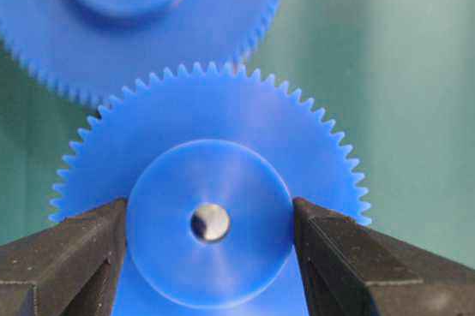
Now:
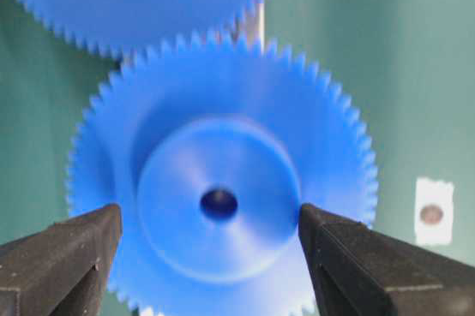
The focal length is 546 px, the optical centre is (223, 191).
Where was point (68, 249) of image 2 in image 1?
on the gripper
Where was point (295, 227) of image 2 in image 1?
moved
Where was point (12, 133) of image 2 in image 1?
out of view
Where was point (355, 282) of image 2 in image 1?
on the gripper
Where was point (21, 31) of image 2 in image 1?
[9, 87]
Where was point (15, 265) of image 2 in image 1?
on the gripper
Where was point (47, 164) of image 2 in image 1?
[19, 220]
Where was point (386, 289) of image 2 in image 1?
on the gripper
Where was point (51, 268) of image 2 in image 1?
on the gripper
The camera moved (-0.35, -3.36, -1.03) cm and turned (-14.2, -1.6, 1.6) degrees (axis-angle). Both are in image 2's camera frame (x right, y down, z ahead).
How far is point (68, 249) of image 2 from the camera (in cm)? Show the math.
In image 1: it moves with the camera, so can't triangulate
Estimated depth ≈ 12.1 cm
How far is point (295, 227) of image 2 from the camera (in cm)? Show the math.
In image 1: it moved, so can't triangulate
Estimated depth ≈ 16.1 cm
